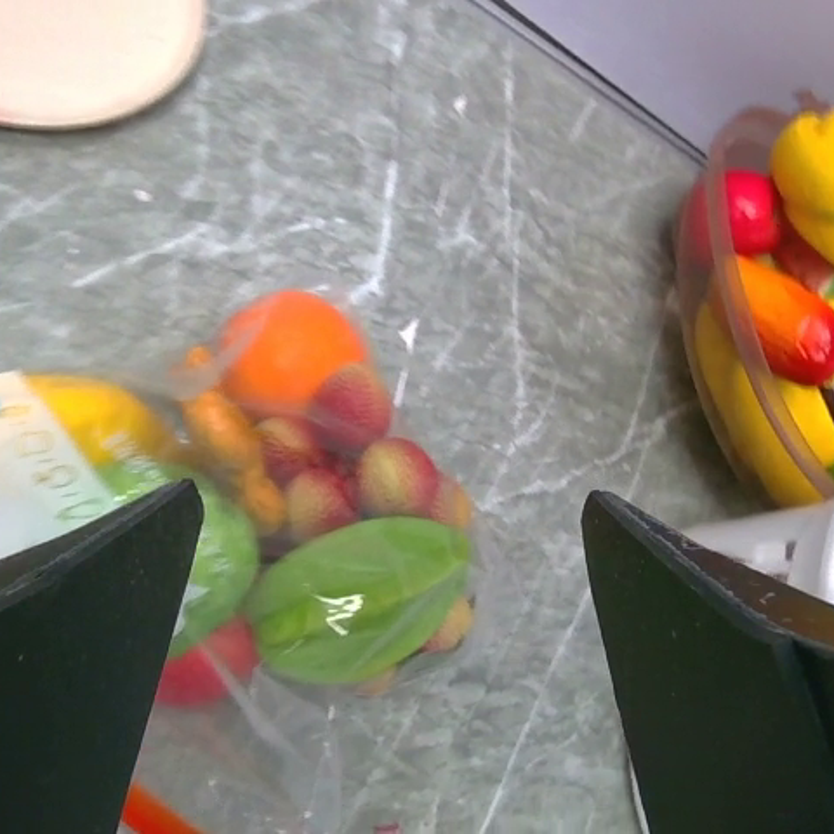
[request] How long is the green bumpy fruit at pixel (x=355, y=600), as best you can tell?
[1] 2.0 inches
[2] 1.0 inches
[3] 0.6 inches
[4] 3.6 inches
[reply] 4
[request] Which is at less depth: the yellow fruit at pixel (x=753, y=435) or the green bumpy fruit at pixel (x=355, y=600)?
[1] the yellow fruit
[2] the green bumpy fruit
[reply] 2
[request] Can you estimate how wide the green bumpy fruit at pixel (x=355, y=600) actually is?
[1] 3.5 inches
[2] 2.4 inches
[reply] 2
